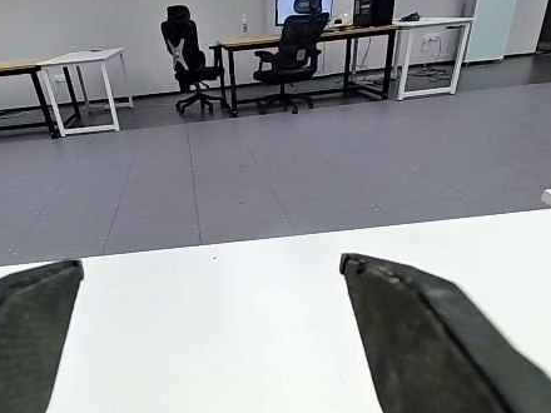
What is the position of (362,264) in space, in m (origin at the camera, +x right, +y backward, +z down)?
(0.020, -0.090, 0.014)

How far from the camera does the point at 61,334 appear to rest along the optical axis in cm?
7.9

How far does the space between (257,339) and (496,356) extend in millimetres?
247

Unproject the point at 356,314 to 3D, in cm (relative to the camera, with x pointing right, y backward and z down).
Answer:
(1.9, -9.5, 2.6)

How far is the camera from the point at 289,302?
323 mm

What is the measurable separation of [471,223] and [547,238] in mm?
65

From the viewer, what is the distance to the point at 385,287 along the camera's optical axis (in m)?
0.080

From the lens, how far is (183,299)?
325 millimetres

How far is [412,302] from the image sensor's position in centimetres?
7.2

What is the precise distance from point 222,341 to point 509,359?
253mm

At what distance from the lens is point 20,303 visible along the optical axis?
0.065m

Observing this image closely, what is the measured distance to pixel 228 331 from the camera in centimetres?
29.6

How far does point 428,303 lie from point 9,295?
7.5 centimetres

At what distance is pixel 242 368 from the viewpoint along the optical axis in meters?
0.265

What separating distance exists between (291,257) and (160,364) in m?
0.163

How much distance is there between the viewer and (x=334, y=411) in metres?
0.241

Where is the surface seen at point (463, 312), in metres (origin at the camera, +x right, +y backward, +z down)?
(0.031, -0.067, 0.018)
